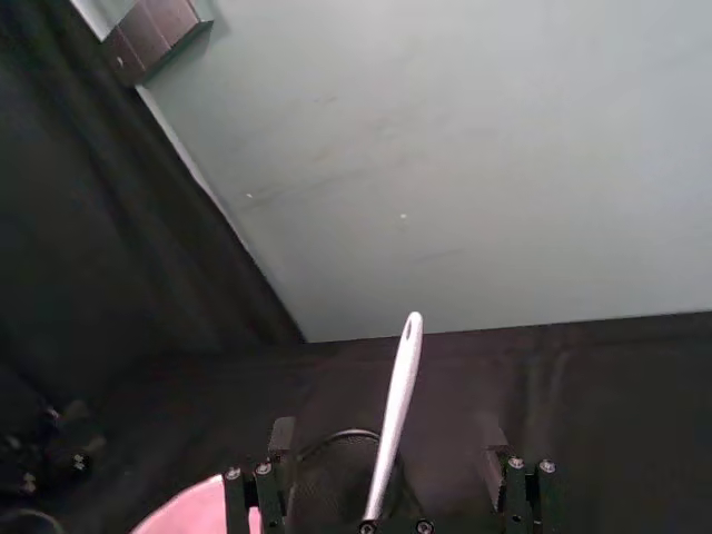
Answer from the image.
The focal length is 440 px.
### How far is the spot at (511, 221) from me, looking through this camera in centimetres?
The spot at (511, 221) sits about 71.2 centimeters away.

### Need depth of the spot at (172, 316) from the camera. Measure in centimetres.
About 96.2 centimeters.

### When you look at this photo, can you tell me which of the two, the spot at (437, 295) or the spot at (392, 85), is positioned farther away from the camera that took it?
It would be the spot at (437, 295).

### Camera distance of the spot at (382, 71) in centimetres?
About 66.2 centimeters.

